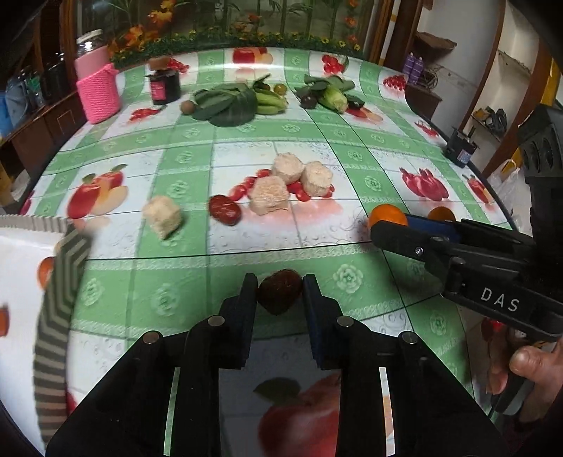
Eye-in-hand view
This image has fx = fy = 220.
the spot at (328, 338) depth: 7.2 cm
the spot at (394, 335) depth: 12.3 cm
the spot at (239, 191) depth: 18.5 cm
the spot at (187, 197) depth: 17.5 cm
